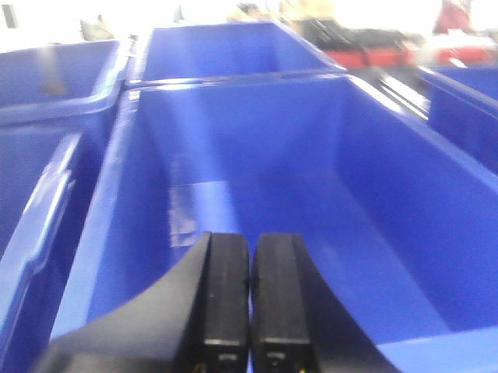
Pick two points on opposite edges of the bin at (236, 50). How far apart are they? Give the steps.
Real span: about 35.1 cm
Opposite edges: (135, 58), (311, 45)
Apparent span = sqrt((311 - 135)^2 + (58 - 45)^2) = 176 px
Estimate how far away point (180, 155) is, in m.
0.62
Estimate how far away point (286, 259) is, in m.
0.10
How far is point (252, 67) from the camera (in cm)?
105.5
